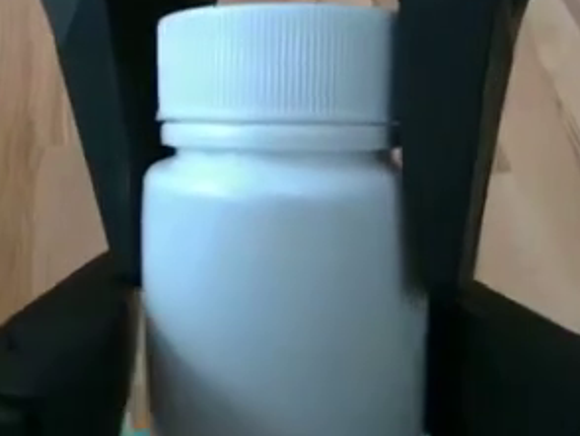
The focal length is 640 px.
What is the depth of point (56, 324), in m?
0.08
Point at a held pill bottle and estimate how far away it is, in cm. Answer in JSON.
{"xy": [271, 287], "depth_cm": 7.8}
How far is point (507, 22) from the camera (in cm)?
8.0
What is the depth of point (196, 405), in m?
0.09
